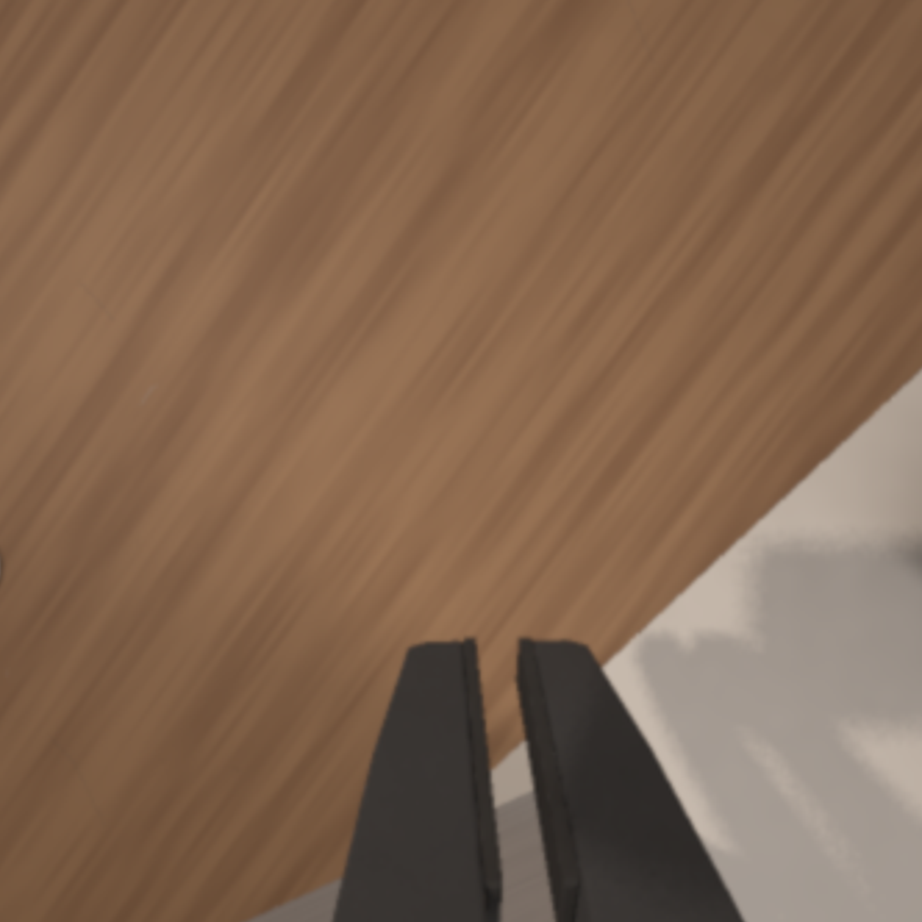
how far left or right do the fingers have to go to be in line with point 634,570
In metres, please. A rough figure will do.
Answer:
0.05 metres right
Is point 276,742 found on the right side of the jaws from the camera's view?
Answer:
no
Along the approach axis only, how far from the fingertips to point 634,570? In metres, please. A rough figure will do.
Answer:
about 0.10 metres
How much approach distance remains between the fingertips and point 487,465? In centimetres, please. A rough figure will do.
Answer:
about 11 centimetres
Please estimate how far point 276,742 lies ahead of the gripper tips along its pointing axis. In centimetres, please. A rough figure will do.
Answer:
about 8 centimetres
